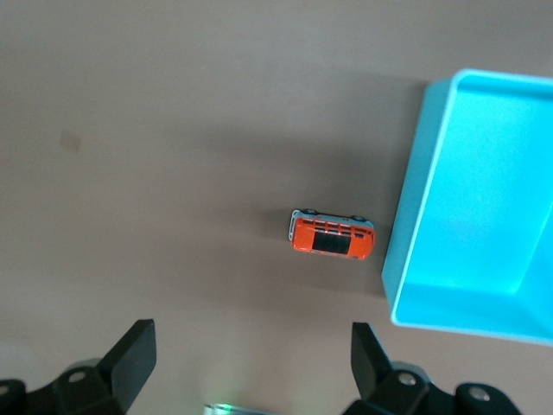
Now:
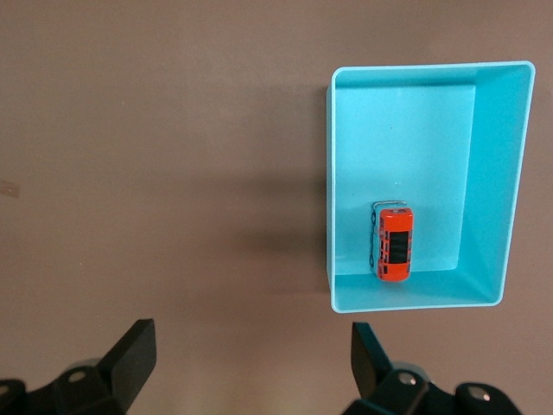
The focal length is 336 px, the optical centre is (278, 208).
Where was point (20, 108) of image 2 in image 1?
[93, 57]
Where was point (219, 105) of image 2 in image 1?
[306, 86]
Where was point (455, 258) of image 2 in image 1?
[518, 283]
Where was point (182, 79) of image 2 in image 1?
[272, 51]
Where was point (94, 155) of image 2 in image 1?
[163, 119]
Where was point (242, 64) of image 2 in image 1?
[340, 44]
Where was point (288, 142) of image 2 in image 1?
[371, 137]
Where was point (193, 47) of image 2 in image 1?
[290, 17]
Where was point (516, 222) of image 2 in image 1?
out of view
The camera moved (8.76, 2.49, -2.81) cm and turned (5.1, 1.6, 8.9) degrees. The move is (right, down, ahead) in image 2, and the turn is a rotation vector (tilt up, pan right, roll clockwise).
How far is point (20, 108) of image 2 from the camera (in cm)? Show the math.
In image 1: (93, 57)
Lens distortion: small
Without the rotation = (93, 57) rotated by (-5.1, -1.6, -8.9) degrees = (68, 120)
Disparity in x = 68 - 20 = 48 px
Pixels from centre = 68 - 278 = -210 px
Depth = (focal length * move right - pixels from centre * move ahead) / disparity = (336 * 8.76 - (-210) * (-2.81)) / 48 = (2943.36 - 590.1) / 48 = 2353.26 / 48 = 49.0 cm
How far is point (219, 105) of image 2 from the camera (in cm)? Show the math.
In image 1: (306, 86)
Lens distortion: small
Without the rotation = (306, 86) rotated by (-5.1, -1.6, -8.9) degrees = (280, 117)
Disparity in x = 280 - 219 = 61 px
Pixels from centre = 280 - 278 = 2 px
Depth = (focal length * move right - pixels from centre * move ahead) / disparity = (336 * 8.76 - 2 * (-2.81)) / 61 = (2943.36 - (-5.62)) / 61 = 2948.98 / 61 = 48.3 cm
